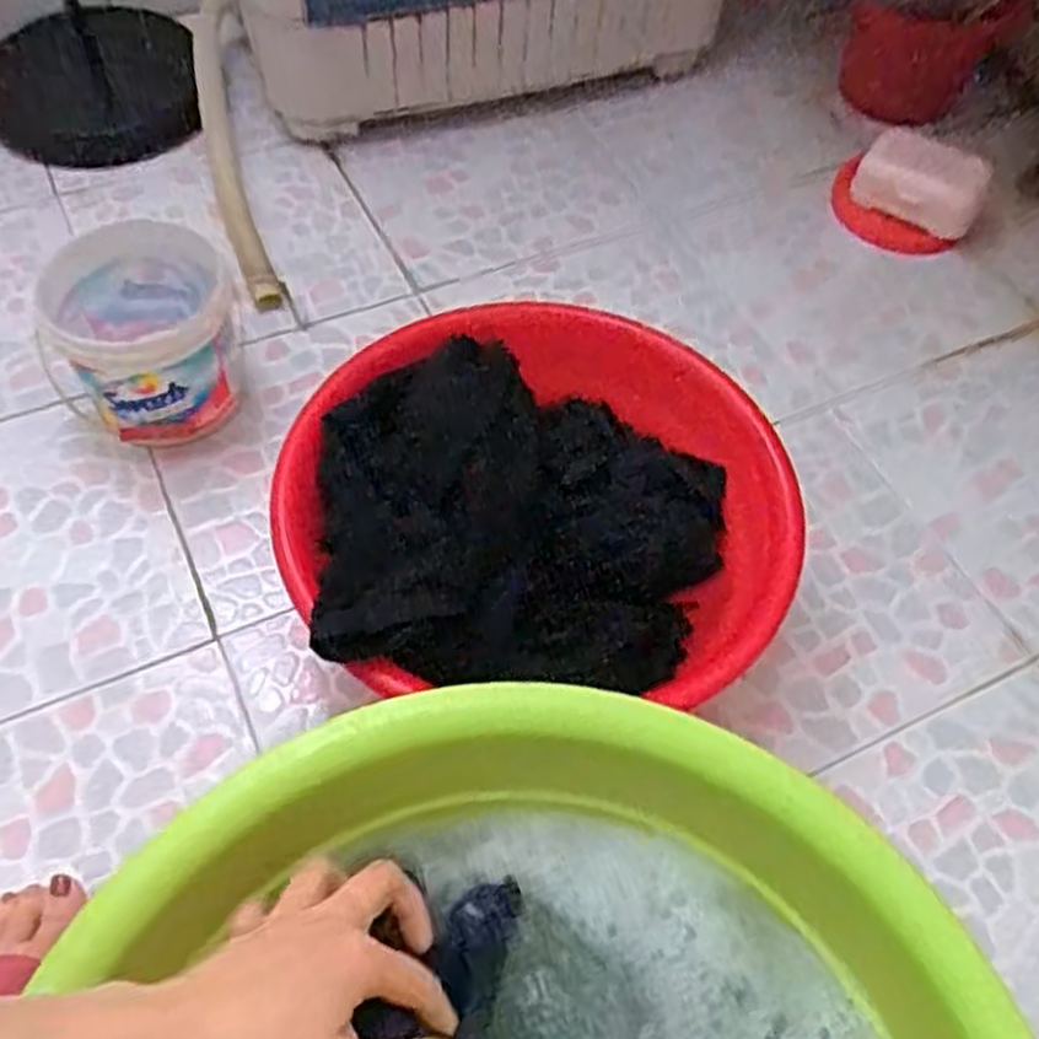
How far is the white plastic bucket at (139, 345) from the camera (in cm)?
83.4
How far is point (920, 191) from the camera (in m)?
1.050
